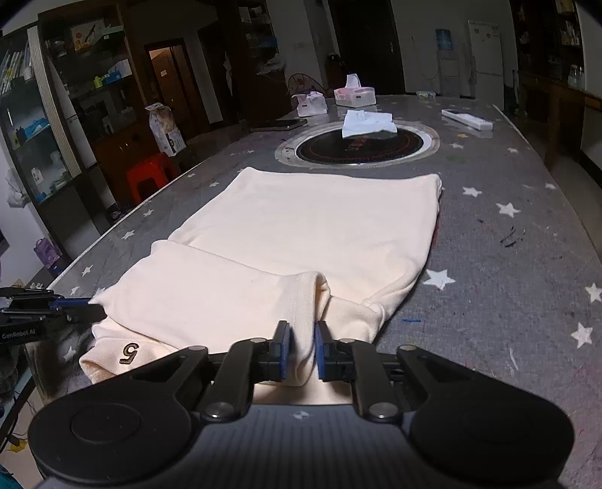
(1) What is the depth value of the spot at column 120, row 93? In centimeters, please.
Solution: Approx. 175.1 centimeters
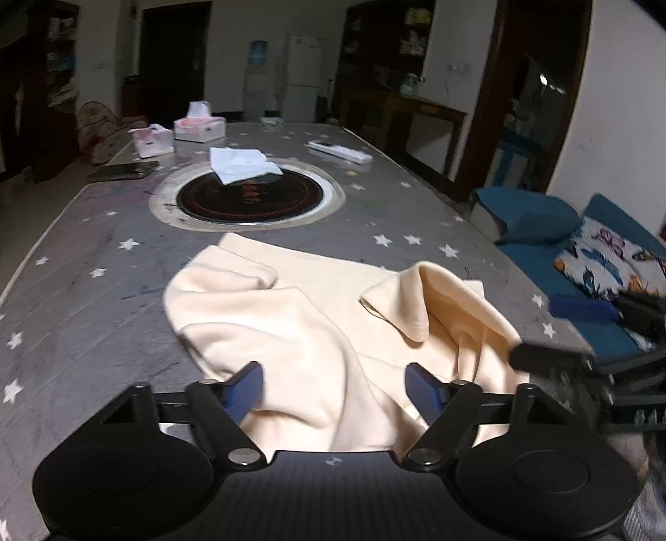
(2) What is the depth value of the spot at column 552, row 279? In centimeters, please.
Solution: Approx. 102.1 centimeters
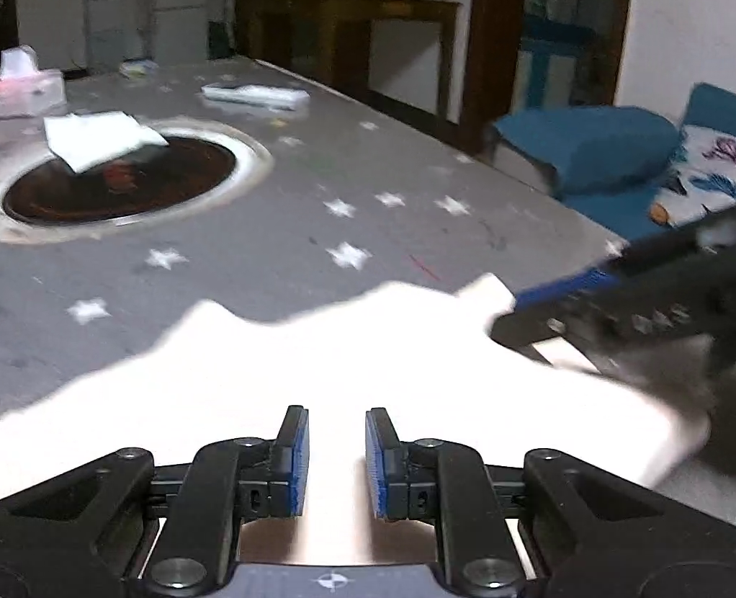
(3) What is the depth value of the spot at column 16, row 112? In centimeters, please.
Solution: Approx. 64.4 centimeters
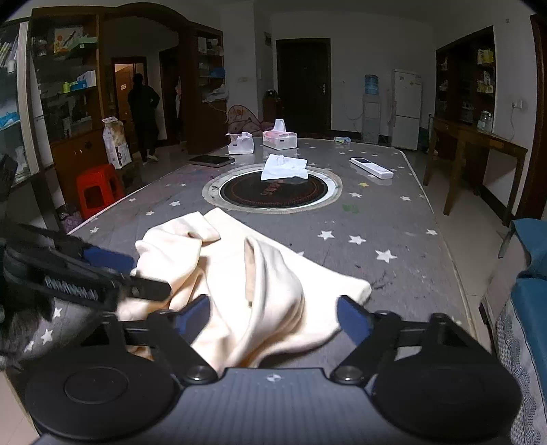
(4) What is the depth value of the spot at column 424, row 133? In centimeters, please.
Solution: Approx. 371.0 centimeters
